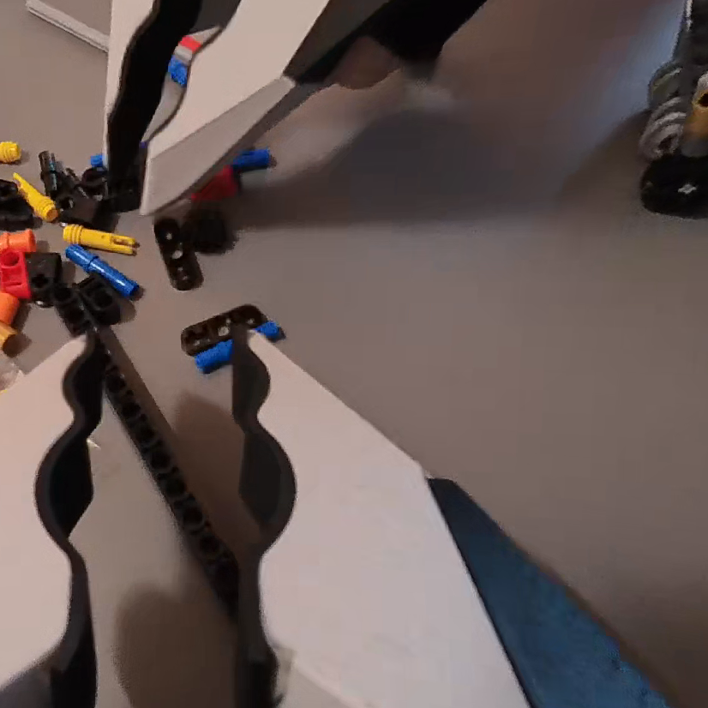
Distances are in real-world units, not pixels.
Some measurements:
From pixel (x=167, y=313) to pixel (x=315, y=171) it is 6.7cm.
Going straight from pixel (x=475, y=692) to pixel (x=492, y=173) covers 18.7cm.
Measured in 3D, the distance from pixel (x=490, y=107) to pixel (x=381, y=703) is 21.4cm.
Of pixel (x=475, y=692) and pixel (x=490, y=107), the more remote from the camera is pixel (x=490, y=107).
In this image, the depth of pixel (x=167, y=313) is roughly 19.0cm.
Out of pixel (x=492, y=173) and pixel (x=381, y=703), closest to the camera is pixel (x=381, y=703).
